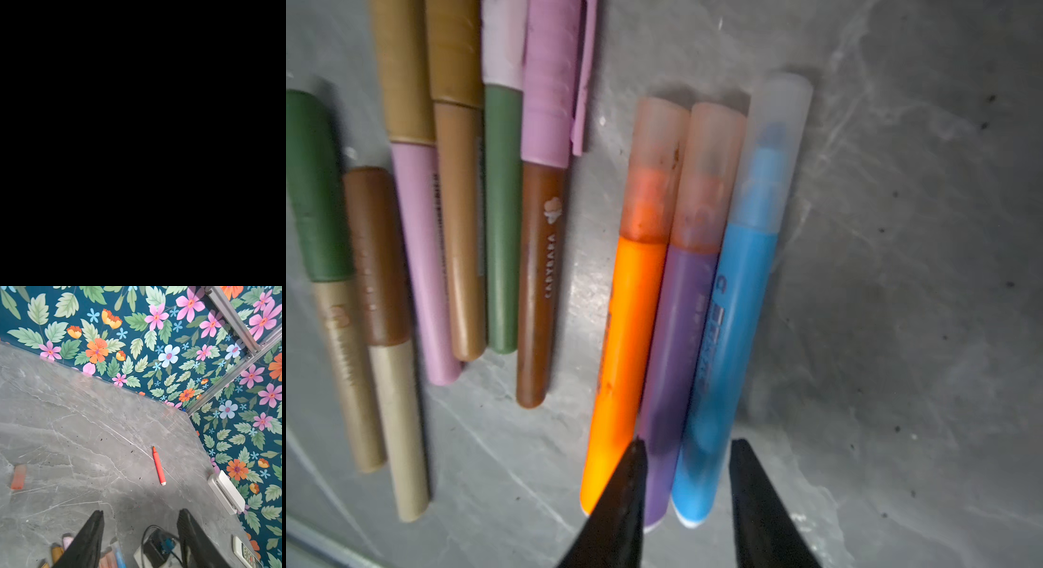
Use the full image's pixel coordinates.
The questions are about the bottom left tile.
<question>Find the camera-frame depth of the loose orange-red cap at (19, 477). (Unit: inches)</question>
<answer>10.5 in</answer>
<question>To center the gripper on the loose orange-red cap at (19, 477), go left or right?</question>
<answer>left</answer>
